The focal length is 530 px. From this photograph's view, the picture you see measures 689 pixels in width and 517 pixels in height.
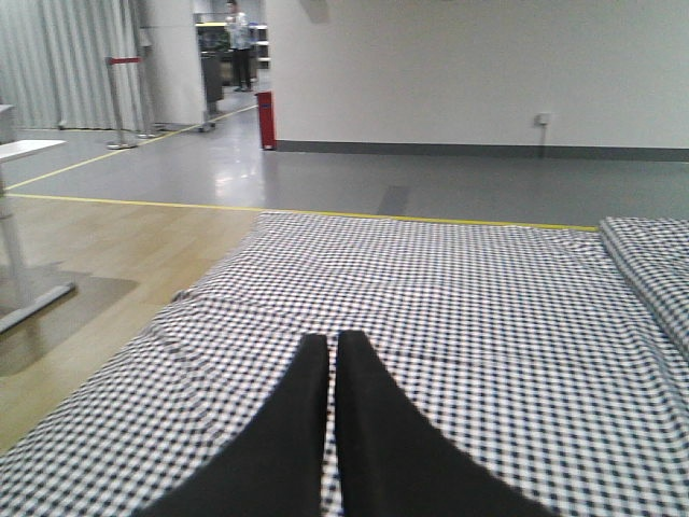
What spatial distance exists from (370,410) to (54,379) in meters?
1.991

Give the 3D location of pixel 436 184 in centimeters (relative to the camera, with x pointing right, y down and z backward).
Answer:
(73.9, -37.9, -382.0)

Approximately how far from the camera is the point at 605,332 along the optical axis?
1025mm

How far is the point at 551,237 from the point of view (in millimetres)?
1483

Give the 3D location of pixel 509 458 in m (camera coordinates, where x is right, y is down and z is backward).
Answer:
(0.239, 0.299, -0.731)

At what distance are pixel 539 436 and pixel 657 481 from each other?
147mm

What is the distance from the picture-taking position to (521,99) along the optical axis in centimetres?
437.1

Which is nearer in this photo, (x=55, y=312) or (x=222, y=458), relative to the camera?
(x=222, y=458)

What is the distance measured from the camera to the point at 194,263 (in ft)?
8.619

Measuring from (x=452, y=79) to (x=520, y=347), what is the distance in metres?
3.829

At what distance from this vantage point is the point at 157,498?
0.682 m

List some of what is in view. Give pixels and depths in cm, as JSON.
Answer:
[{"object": "checked bed cover", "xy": [451, 292], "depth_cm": 118.8}]

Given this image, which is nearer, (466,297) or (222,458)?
(222,458)

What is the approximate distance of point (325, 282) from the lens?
4.110 ft

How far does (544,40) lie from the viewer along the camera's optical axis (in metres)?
4.172

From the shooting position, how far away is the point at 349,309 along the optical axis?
3.693 ft

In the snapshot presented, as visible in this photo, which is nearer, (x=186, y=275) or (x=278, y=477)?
(x=278, y=477)

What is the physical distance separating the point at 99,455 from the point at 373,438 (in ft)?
2.645
